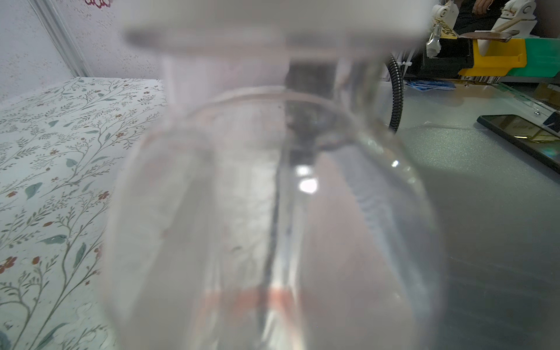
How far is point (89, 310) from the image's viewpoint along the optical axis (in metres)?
0.177

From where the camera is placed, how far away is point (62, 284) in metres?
0.192

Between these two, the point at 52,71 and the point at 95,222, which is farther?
the point at 52,71

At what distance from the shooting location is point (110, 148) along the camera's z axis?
13.81 inches

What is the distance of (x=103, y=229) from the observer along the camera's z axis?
23.6 centimetres

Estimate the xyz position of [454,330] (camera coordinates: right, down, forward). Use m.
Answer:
(0.154, 0.121, 0.160)

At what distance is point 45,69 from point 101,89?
21.4cm

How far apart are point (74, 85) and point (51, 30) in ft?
0.578

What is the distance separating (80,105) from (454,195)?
0.763 m

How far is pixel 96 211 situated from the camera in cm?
25.5

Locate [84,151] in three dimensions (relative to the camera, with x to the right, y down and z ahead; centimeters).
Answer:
(-32.1, -3.5, 34.6)

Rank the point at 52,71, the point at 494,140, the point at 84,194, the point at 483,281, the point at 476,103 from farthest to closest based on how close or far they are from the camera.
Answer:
1. the point at 52,71
2. the point at 476,103
3. the point at 494,140
4. the point at 84,194
5. the point at 483,281

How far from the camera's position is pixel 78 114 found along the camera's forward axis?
448mm

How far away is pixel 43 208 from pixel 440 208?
51.3 centimetres

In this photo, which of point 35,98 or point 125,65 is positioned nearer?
point 35,98

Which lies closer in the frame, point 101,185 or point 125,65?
point 101,185

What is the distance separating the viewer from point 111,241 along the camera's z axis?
20.0 cm

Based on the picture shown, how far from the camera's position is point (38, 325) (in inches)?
6.66

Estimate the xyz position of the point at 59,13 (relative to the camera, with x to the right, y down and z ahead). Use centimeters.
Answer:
(-63.7, -46.3, 60.2)

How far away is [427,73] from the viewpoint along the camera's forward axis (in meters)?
0.535

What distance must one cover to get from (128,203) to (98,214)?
0.066 metres

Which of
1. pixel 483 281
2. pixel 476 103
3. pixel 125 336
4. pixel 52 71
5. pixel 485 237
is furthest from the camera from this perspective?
pixel 52 71

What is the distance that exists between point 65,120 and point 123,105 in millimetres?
115
